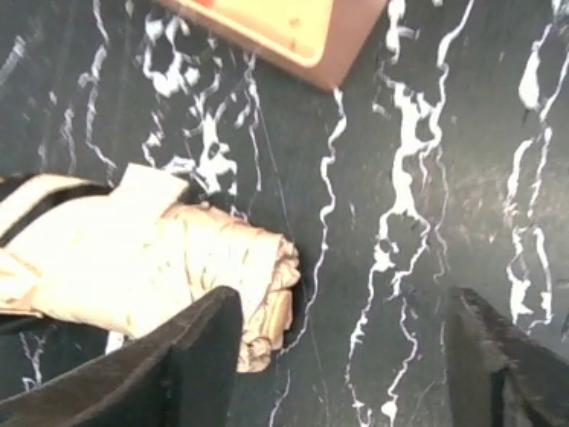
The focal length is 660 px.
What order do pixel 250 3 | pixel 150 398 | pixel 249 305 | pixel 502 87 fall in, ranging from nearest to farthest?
1. pixel 150 398
2. pixel 249 305
3. pixel 502 87
4. pixel 250 3

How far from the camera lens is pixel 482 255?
0.30 m

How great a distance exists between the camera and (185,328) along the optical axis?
4.63 inches

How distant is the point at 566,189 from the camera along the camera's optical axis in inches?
11.38

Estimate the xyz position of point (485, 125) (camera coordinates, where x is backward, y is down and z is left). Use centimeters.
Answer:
(-30.2, -4.1, -9.5)

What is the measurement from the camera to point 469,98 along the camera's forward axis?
0.31 meters

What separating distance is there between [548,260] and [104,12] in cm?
26.1

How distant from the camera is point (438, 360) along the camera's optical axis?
0.30 metres

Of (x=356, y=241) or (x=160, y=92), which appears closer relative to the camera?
(x=356, y=241)

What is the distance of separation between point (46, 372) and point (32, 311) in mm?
61

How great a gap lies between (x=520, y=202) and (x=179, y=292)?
157mm

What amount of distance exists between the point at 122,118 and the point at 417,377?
0.20 metres

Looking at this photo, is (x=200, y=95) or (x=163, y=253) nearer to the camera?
(x=163, y=253)

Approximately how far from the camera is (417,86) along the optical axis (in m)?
0.31

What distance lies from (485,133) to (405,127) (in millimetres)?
38

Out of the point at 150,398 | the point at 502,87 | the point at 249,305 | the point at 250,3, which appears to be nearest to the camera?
the point at 150,398

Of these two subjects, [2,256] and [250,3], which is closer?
[2,256]

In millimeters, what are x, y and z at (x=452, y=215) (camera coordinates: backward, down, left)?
(-303, 1, -79)

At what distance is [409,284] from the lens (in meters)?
0.31

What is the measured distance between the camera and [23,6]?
38.2 centimetres

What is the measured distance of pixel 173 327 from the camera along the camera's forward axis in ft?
0.40

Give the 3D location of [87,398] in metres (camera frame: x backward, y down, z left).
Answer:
(-0.087, 0.023, 0.024)

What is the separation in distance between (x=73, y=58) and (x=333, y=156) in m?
0.15
